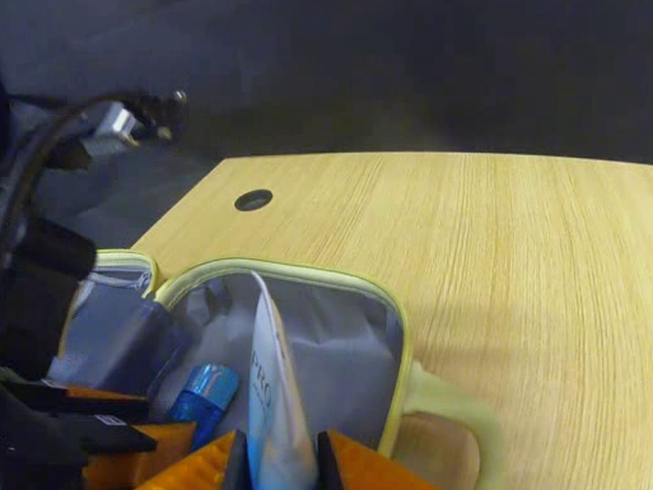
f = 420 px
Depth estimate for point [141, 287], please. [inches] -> ~13.1 in
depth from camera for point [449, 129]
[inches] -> ~19.2 in
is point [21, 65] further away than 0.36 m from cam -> Yep
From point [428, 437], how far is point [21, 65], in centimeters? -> ~87.1 cm
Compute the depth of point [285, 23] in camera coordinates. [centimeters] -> ~42.2 cm
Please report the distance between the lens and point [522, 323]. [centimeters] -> ~30.7 cm
